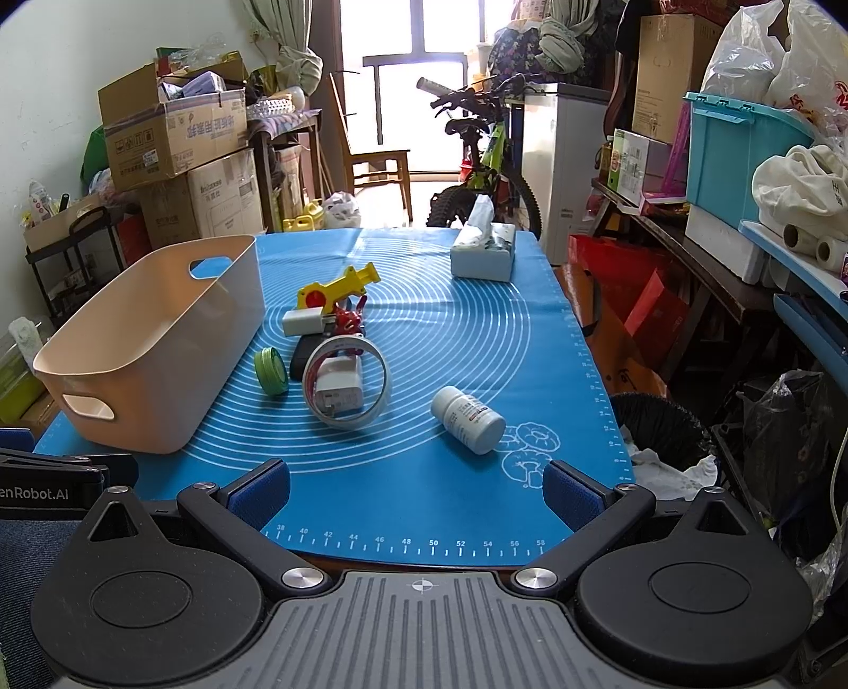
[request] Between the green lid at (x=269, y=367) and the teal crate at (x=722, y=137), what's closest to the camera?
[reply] The green lid
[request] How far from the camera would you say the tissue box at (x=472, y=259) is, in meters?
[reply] Approximately 0.572 meters
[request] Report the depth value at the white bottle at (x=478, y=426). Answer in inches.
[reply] Approximately 12.3 inches
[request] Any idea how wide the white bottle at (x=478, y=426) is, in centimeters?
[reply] Approximately 3.7 centimeters
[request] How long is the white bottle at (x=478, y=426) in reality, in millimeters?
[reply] Approximately 68 millimeters
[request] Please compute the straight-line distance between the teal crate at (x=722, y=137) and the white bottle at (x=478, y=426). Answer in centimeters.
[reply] Approximately 80.3 centimeters
